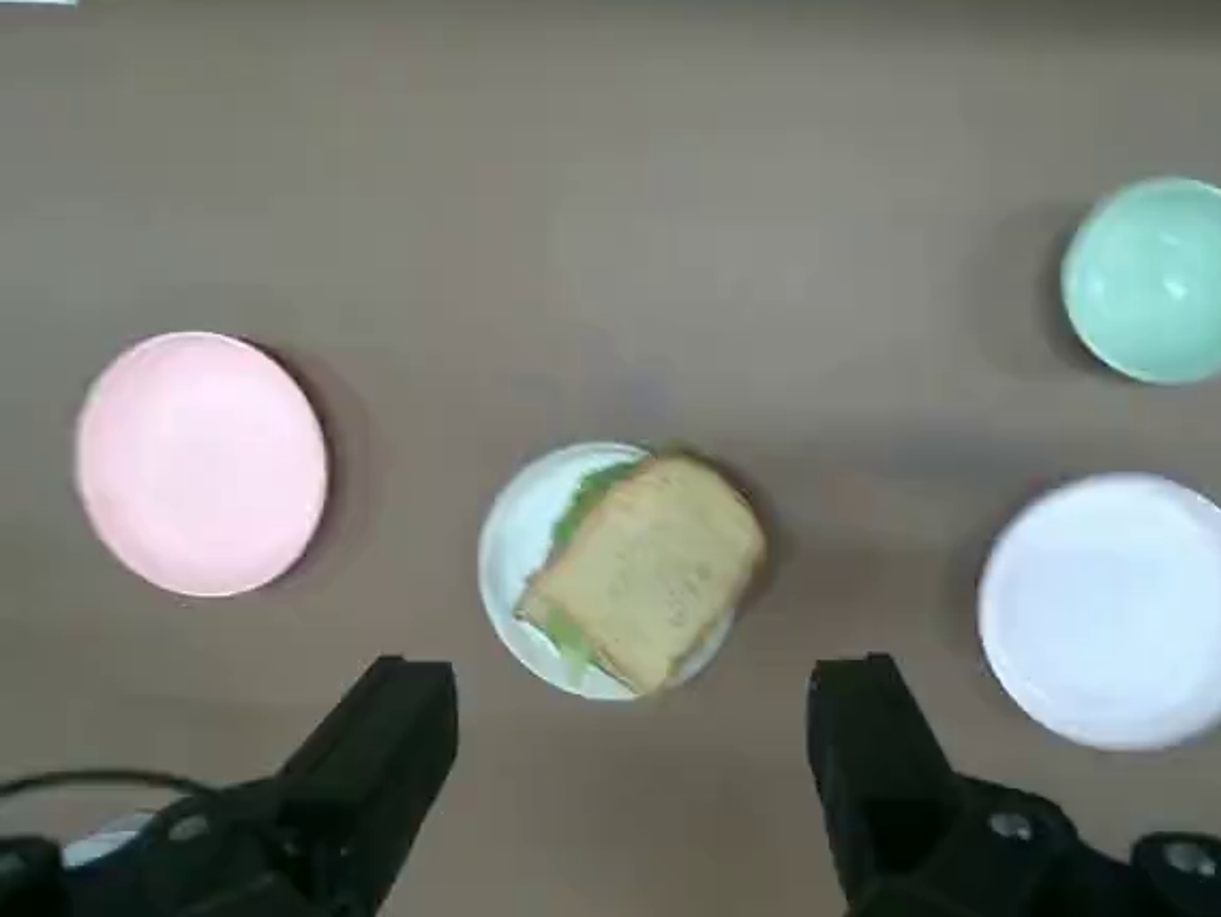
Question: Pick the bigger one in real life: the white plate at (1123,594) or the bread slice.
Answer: The white plate.

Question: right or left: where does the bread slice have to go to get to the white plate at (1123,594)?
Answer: Right.

